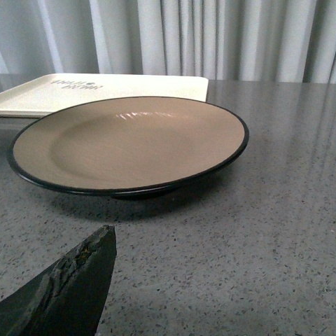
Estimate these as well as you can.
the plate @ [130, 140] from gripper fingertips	24.6cm
